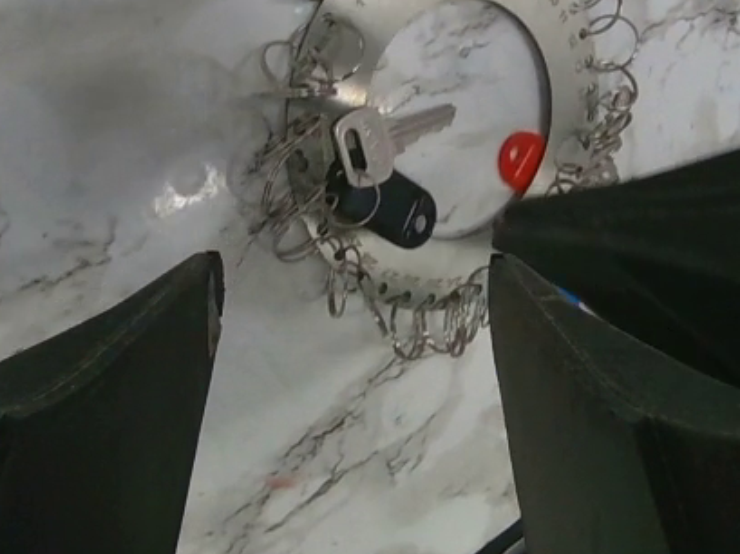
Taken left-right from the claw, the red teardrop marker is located 6 centimetres right.
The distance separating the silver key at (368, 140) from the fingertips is 9 centimetres.
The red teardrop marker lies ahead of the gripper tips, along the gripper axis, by 10 centimetres.
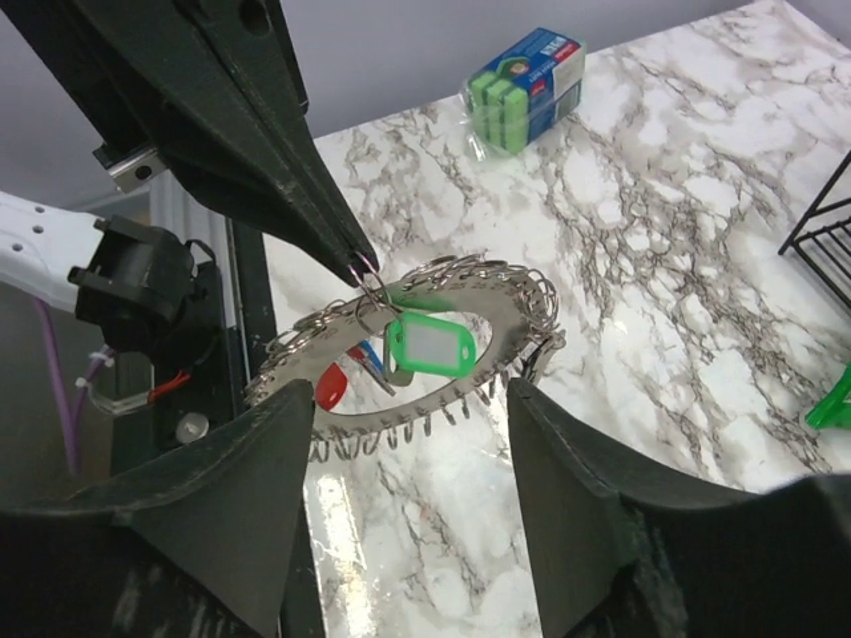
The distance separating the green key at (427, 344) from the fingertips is 5 centimetres.
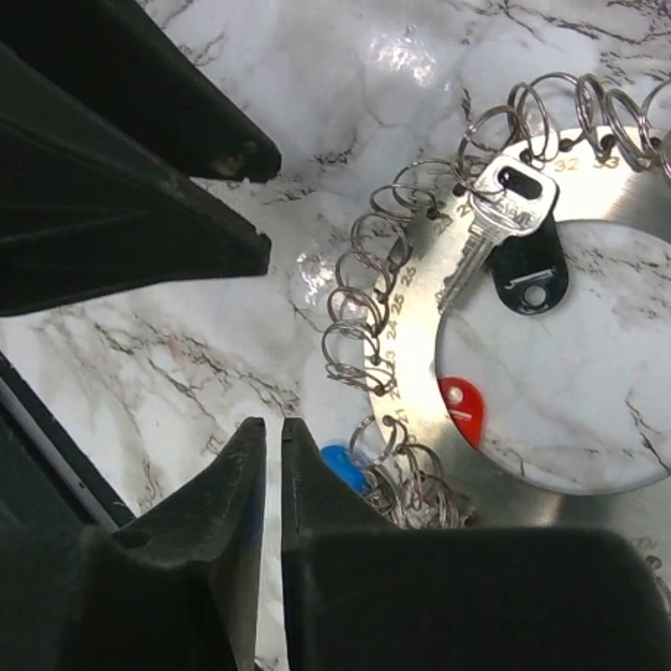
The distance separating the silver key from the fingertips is 11 centimetres.
